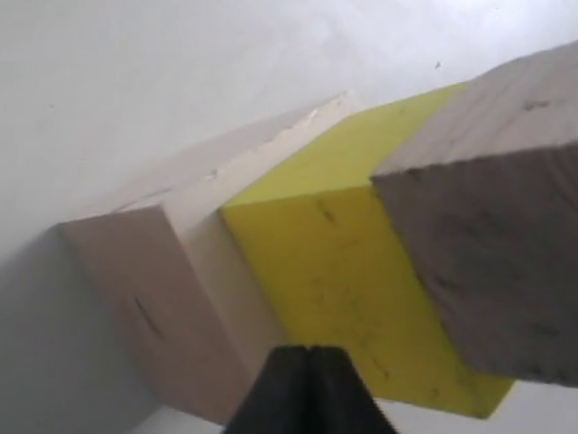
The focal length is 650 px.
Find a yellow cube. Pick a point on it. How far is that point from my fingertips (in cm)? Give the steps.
Where the fingertips would meet: pixel (316, 395), depth ≈ 12.0 cm
Yellow cube: pixel (314, 232), depth ≈ 15.1 cm
Forward = object depth - fingertip depth = 15.1 - 12.0 = 3.1 cm
Right of the fingertips ≈ 0.0 cm
Down from the fingertips ≈ -2.9 cm
Total distance = √(forward² + right² + down²) = √(3.1² + 0.0² + (-2.9)²) = 4.2 cm
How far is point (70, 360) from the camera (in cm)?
22.7
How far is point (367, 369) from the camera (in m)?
0.17
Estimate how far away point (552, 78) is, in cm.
12.5
